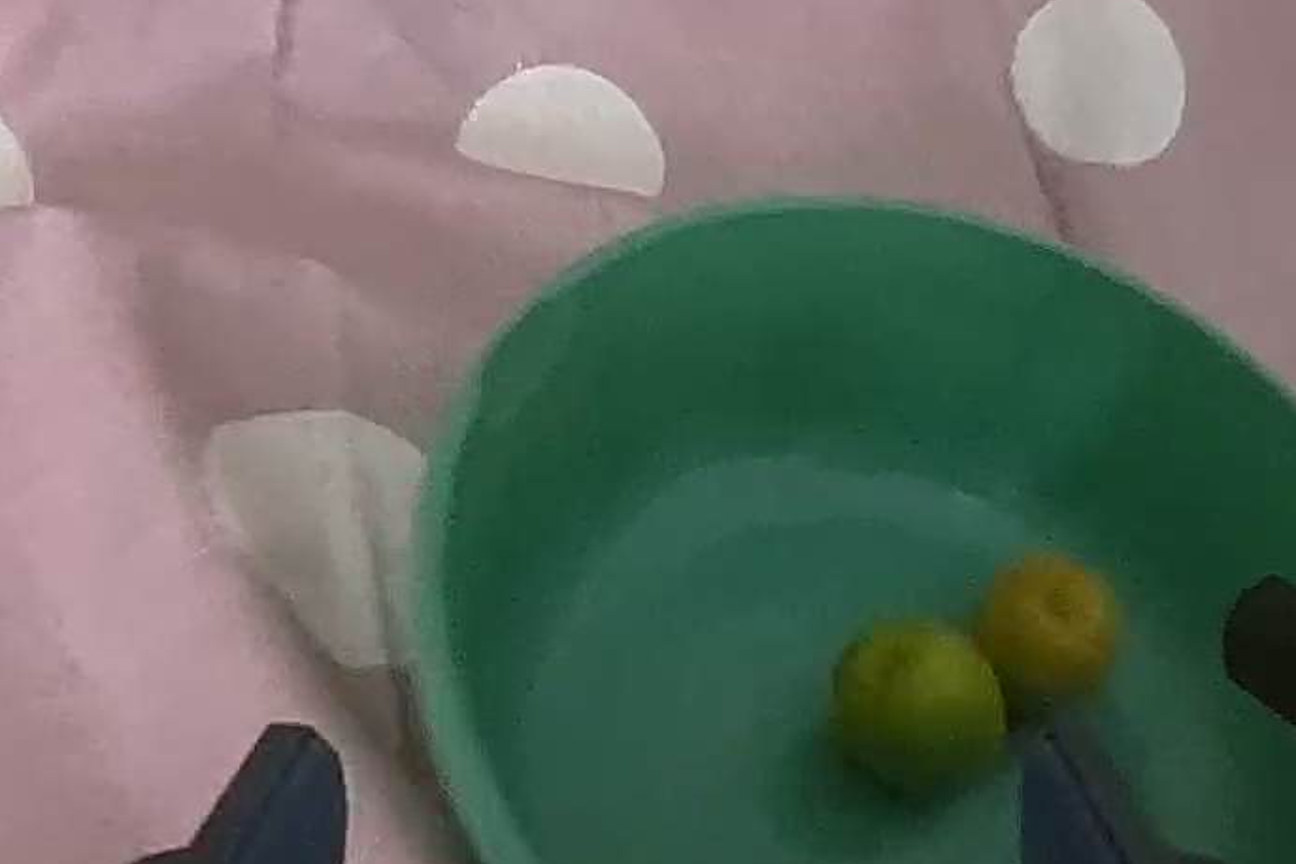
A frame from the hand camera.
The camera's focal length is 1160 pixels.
Turning the picture 90 degrees clockwise into portrait, which half would hold the green apple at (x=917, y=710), the top or bottom?
Bottom.
Suppose you trimmed away the left half of the picture. Would most of the green apple remain?
Yes.
